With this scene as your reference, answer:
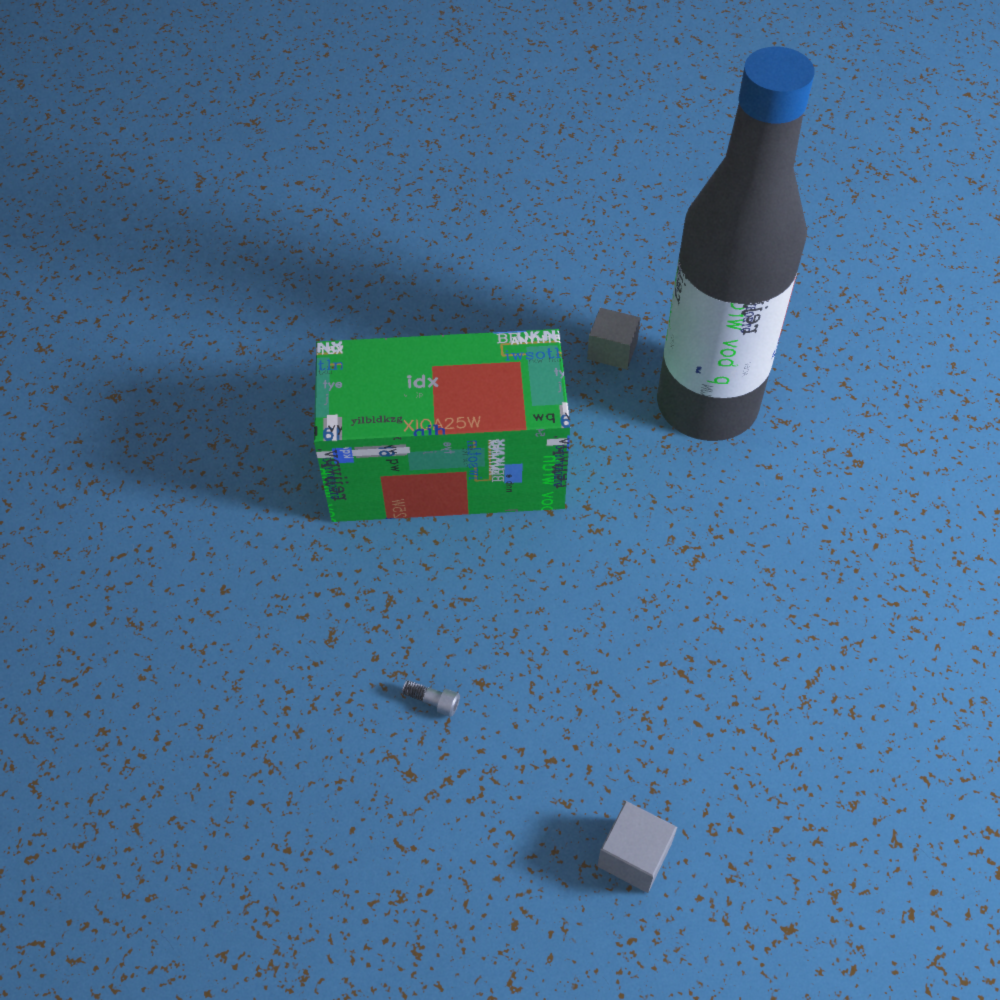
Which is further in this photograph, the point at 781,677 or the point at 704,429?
the point at 704,429

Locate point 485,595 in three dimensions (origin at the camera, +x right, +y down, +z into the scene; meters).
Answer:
(-0.008, 0.050, 0.661)

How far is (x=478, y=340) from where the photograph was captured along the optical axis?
2.159ft

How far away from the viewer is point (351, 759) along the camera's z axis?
61.1 centimetres

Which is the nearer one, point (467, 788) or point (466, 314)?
point (467, 788)

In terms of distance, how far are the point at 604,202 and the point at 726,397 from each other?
206mm

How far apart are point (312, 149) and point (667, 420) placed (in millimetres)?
324

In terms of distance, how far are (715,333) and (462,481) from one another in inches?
5.98

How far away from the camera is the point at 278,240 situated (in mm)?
806

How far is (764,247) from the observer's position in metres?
0.593

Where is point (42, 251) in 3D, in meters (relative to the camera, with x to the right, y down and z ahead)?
(-0.293, -0.159, 0.802)

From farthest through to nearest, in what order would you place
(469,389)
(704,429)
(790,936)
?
(704,429), (469,389), (790,936)

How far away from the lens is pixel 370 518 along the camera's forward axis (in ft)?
2.249

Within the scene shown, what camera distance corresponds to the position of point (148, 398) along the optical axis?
0.735 metres

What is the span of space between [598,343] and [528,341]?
8.8cm

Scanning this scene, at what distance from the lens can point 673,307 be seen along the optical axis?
2.168 feet

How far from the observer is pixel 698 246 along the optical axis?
1.990 ft
